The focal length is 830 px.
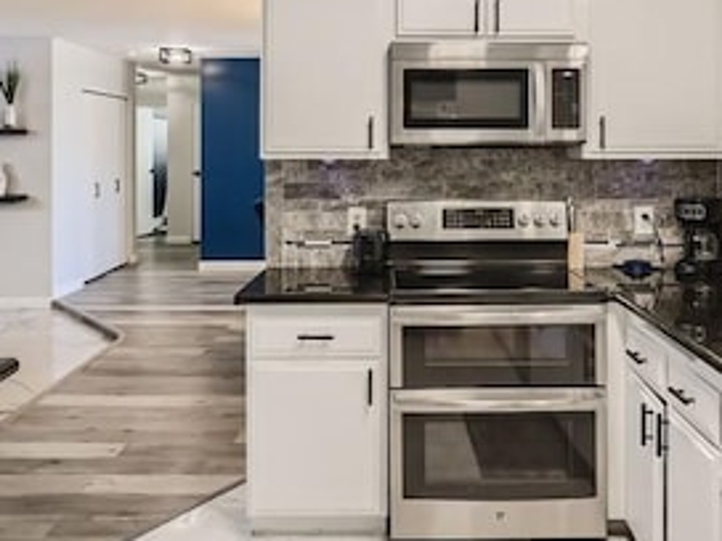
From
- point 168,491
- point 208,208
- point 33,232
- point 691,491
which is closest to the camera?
point 691,491

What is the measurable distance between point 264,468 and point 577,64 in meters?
1.89

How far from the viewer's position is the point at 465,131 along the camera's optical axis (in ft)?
10.3

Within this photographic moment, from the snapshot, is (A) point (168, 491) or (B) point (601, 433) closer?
(B) point (601, 433)

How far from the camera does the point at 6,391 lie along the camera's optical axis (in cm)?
503

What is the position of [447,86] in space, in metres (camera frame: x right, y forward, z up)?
(0.33, 3.13, 0.72)

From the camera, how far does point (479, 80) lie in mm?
3117

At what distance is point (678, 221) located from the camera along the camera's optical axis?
11.3 feet

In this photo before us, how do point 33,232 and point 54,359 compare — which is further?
point 33,232

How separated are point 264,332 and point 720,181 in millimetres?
1994

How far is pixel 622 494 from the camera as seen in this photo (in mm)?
3039

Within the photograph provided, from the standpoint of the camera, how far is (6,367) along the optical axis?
1.91 metres

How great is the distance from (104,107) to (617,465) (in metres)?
7.40

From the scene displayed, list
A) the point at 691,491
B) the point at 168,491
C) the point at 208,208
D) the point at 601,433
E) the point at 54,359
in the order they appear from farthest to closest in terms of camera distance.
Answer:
the point at 208,208 → the point at 54,359 → the point at 168,491 → the point at 601,433 → the point at 691,491

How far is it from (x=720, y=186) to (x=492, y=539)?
1.71 metres

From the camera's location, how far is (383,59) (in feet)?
10.3

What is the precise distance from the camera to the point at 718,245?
339cm

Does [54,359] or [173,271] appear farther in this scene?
[173,271]

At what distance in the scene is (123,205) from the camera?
32.2ft

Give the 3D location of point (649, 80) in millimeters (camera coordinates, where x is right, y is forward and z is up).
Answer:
(1127, 3150, 746)

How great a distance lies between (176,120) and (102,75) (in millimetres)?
2375

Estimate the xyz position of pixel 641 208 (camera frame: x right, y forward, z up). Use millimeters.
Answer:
(1180, 3459, 272)

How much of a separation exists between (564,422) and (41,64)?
20.2ft
